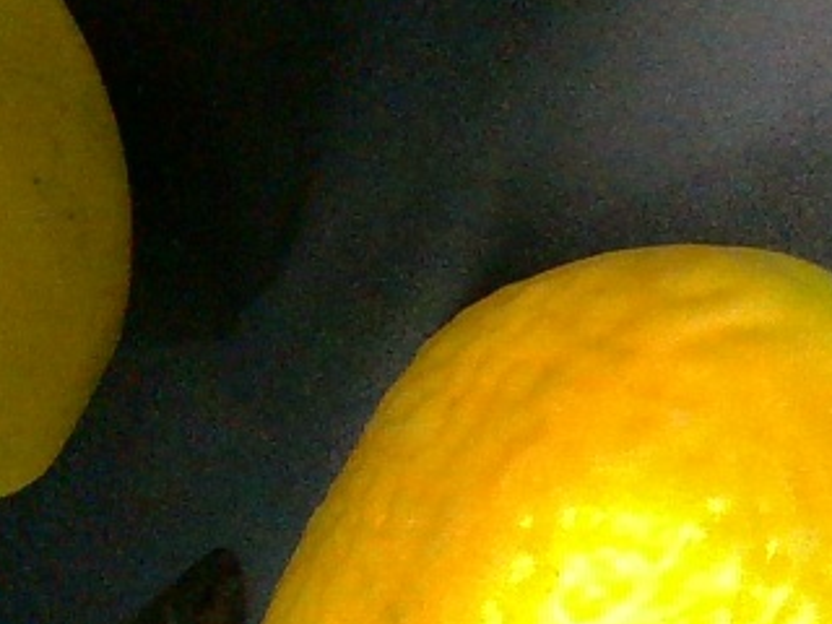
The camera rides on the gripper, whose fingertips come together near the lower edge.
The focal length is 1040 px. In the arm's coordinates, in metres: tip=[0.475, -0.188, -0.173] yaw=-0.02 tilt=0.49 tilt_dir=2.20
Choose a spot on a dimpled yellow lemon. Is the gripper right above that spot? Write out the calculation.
Dimpled yellow lemon: at (612, 510)
Going straight down, the gripper lands at: (615, 595)
Gap right in the picture ≈ 0.006 m
Gap up in the picture ≈ 0.017 m
Picture right, in the arm's axes = (cos(yaw), sin(yaw)) = (cos(-0.02), sin(-0.02)) = (1.000, -0.020)
Picture up, in the arm's axes = (-sin(yaw), cos(yaw)) = (0.020, 1.000)
Move = gap right * picture right + gap up * picture up = 0.006 * (1.000, -0.020) + 0.017 * (0.020, 1.000) = (0.006, 0.017) m
Goal = tip + move = (0.475, -0.188) + (0.006, 0.017) = (0.481, -0.171) m
Length of the move = sqrt(0.006^2 + 0.017^2) = 0.018 m
Lined up (within 0.02 m)? 0.018 < 0.02, so yes
